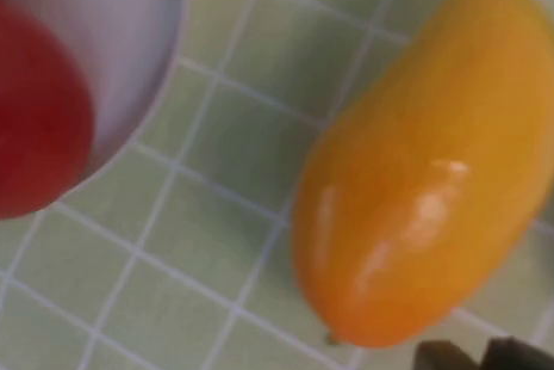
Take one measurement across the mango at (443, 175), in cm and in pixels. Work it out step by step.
True size ≈ 6.3 cm
Endpoints: (360, 99), (516, 242)
Apparent size = √((516 − 360)² + (242 − 99)²) = 212 px
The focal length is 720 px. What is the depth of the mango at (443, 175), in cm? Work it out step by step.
Distance from the camera = focal length × true size ÷ apparent size = 720 × 6.3 ÷ 212 = 21.4 cm
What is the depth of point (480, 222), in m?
0.207
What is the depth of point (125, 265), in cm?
31.2
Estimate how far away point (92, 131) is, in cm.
28.9
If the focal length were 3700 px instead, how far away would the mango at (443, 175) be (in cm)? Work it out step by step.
Distance from the camera = focal length × true size ÷ apparent size = 3700 × 6.3 ÷ 212 = 110.0 cm
